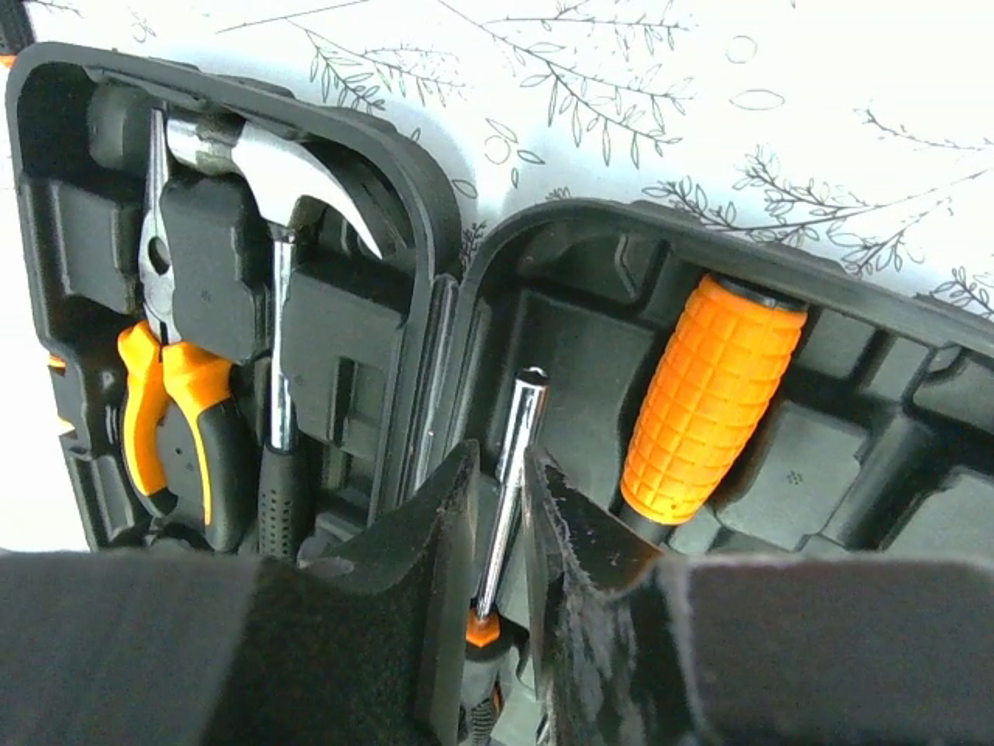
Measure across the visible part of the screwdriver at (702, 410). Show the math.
Physical size ≈ 2.5 cm
Endpoints: (650, 386), (751, 433)
Size in the image = √((751 - 650)² + (433 - 386)²) = 111 px
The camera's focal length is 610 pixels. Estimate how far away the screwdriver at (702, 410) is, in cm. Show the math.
Depth = focal length × physical size / size in the image = 610 × 2.5 / 111 = 13.7 cm
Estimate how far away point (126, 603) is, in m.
0.032
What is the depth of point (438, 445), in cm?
17.0
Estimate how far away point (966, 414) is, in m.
0.138
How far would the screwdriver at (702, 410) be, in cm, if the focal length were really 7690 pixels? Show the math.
Depth = focal length × physical size / size in the image = 7690 × 2.5 / 111 = 173.2 cm
